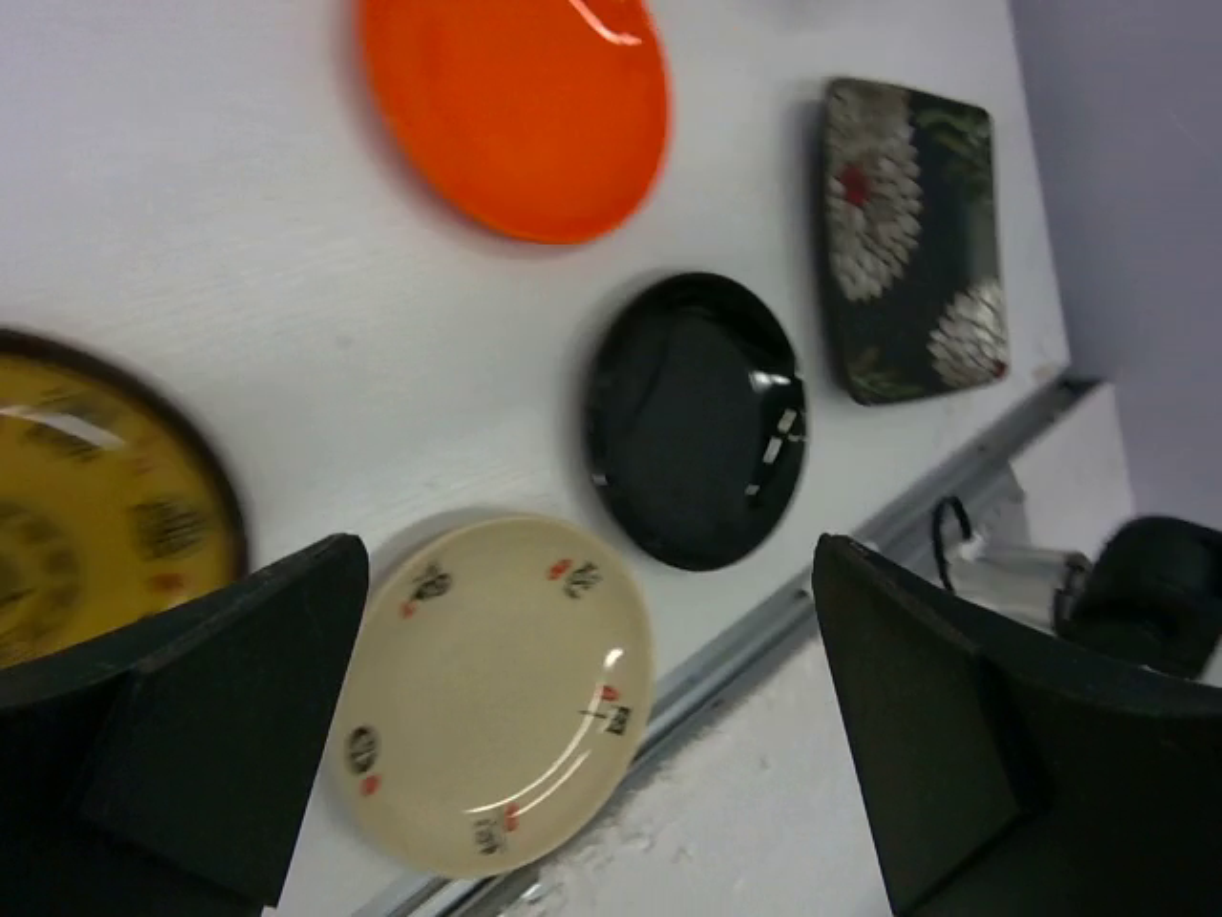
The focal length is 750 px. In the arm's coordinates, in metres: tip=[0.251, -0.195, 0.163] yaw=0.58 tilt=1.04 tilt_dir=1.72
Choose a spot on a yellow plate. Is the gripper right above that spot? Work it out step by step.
Yellow plate: at (493, 715)
Going straight down, the gripper lands at: (351, 519)
Gap right in the picture ≈ 0.060 m
Gap up in the picture ≈ -0.086 m
Picture right, in the arm's axes = (cos(yaw), sin(yaw)) = (cos(0.58), sin(0.58)) = (0.836, 0.548)
Picture up, in the arm's axes = (-sin(yaw), cos(yaw)) = (-0.548, 0.836)
Move = gap right * picture right + gap up * picture up = 0.060 * (0.836, 0.548) + (-0.086) * (-0.548, 0.836) = (0.097, -0.039) m
Goal = tip + move = (0.251, -0.195) + (0.097, -0.039) = (0.348, -0.234) m
Distance to move = sqrt(0.097^2 + (-0.039)^2) = 0.105 m
Lined up (within 0.02 m)? 0.105 >= 0.02, so no
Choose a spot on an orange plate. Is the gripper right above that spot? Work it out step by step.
Orange plate: at (527, 106)
Going straight down, the gripper lands at: (351, 519)
Gap right in the picture ≈ 0.070 m
Gap up in the picture ≈ 0.175 m
Picture right, in the arm's axes = (cos(yaw), sin(yaw)) = (cos(0.58), sin(0.58)) = (0.836, 0.548)
Picture up, in the arm's axes = (-sin(yaw), cos(yaw)) = (-0.548, 0.836)
Move = gap right * picture right + gap up * picture up = 0.070 * (0.836, 0.548) + 0.175 * (-0.548, 0.836) = (-0.037, 0.185) m
Goal = tip + move = (0.251, -0.195) + (-0.037, 0.185) = (0.214, -0.010) m
Distance to move = sqrt((-0.037)^2 + 0.185^2) = 0.189 m
Lined up (within 0.02 m)? 0.189 >= 0.02, so no
